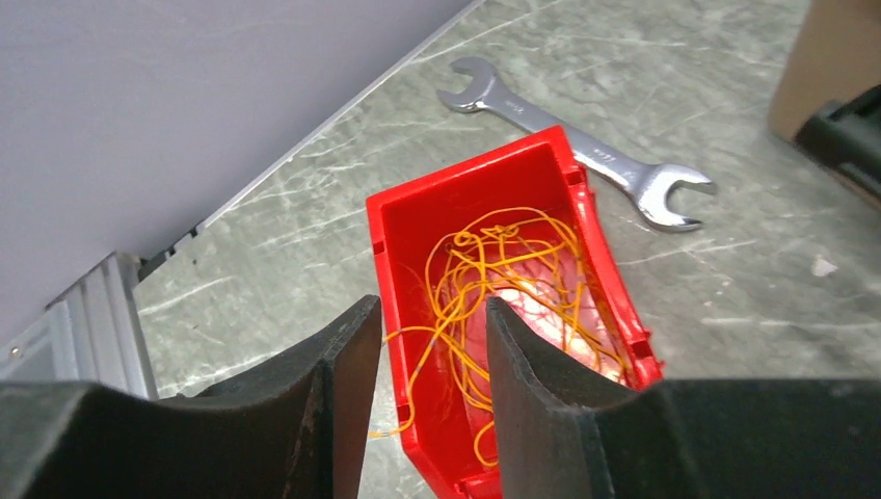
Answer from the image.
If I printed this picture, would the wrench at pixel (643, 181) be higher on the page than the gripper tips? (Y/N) Y
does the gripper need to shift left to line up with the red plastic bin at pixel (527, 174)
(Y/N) N
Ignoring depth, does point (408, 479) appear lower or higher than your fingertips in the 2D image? lower
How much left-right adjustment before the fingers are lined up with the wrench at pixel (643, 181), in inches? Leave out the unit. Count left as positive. -5.1
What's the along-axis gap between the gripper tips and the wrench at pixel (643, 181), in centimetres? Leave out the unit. 13.7
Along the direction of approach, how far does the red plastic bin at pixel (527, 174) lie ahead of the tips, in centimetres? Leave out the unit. 11.6
